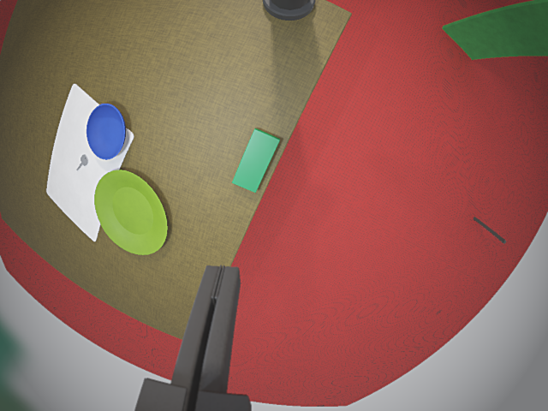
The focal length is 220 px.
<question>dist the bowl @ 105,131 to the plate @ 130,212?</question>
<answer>19.1 centimeters</answer>
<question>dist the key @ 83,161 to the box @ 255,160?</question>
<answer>41.9 centimeters</answer>
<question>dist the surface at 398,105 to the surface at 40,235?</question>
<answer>194.3 centimeters</answer>
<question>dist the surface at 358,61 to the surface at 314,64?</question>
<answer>106.4 centimeters</answer>
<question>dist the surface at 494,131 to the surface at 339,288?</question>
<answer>200.8 centimeters</answer>
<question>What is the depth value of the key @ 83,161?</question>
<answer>37.7 centimeters</answer>
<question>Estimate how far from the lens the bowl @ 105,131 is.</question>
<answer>35.2 centimeters</answer>
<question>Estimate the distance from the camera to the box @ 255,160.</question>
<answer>36.9 centimeters</answer>
